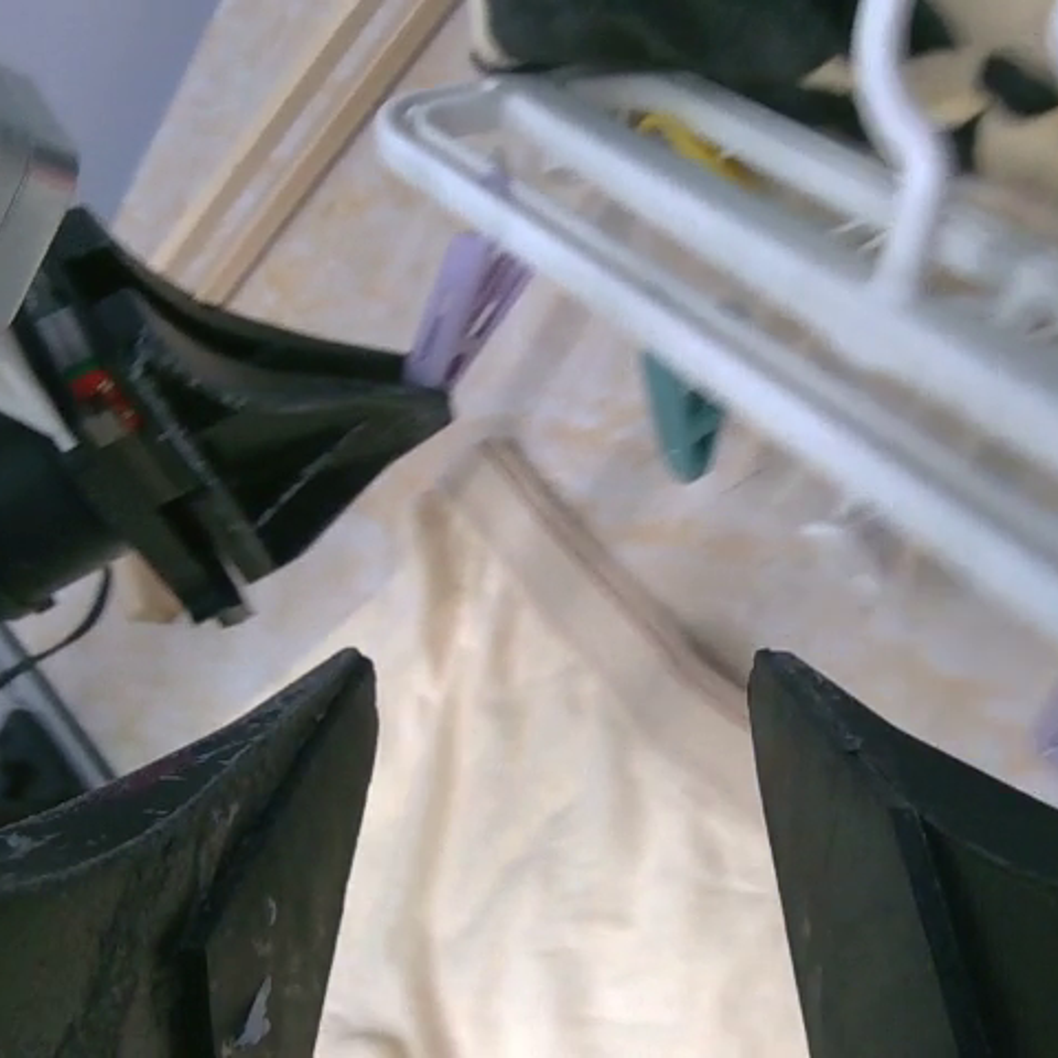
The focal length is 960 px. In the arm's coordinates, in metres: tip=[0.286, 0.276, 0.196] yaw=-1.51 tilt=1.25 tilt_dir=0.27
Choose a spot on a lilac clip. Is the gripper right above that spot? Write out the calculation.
Lilac clip: at (479, 274)
Spot straight below the gripper: (878, 757)
Gap right in the picture ≈ -0.084 m
Gap up in the picture ≈ 0.143 m
Picture right, in the arm's axes = (cos(yaw), sin(yaw)) = (cos(-1.51), sin(-1.51)) = (0.061, -0.998)
Picture up, in the arm's axes = (-sin(yaw), cos(yaw)) = (0.998, 0.061)
Move = gap right × picture right + gap up × picture up = -0.084 × (0.061, -0.998) + 0.143 × (0.998, 0.061) = (0.138, 0.093) m
New position = tip + move = (0.286, 0.276) + (0.138, 0.093) = (0.424, 0.369) m
Distance to move = √(0.138² + 0.093²) = 0.166 m
Lined up (within 0.02 m)? 0.166 ≥ 0.02, so no
